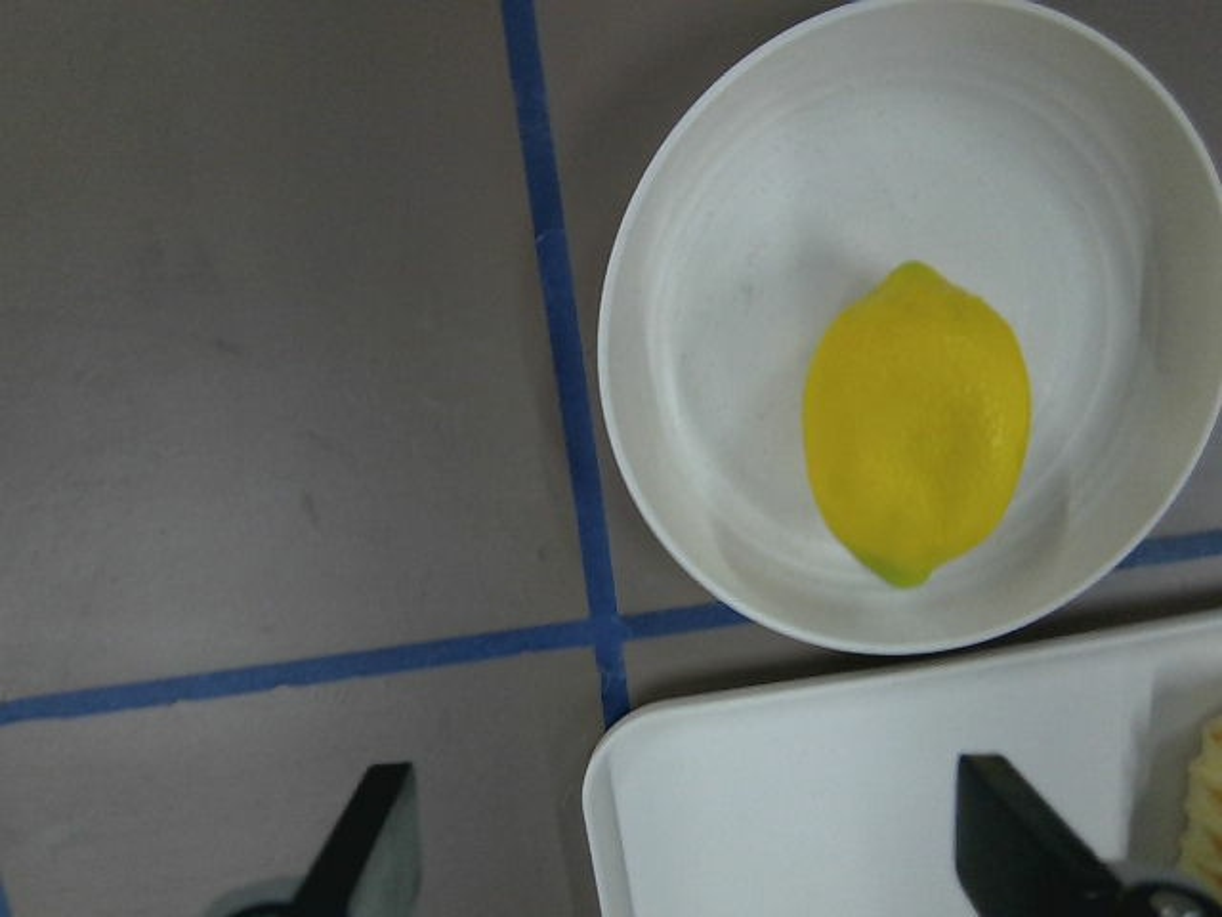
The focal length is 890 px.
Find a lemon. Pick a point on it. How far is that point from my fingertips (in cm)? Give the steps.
Where the fingertips would meet: at (680, 778), depth ≈ 16.0 cm
Lemon: at (919, 390), depth ≈ 23.5 cm
Forward = object depth - fingertip depth = 23.5 - 16.0 = 7.5 cm
Right of the fingertips ≈ 6.9 cm
Down from the fingertips ≈ -7.6 cm
Straight-line distance = √(forward² + right² + down²) = √(7.5² + 6.9² + (-7.6)²) = 12.7 cm
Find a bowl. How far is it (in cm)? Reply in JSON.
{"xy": [986, 142], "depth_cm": 27.6}
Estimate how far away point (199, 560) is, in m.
0.299
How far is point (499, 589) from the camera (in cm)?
30.7
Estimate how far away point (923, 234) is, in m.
0.283
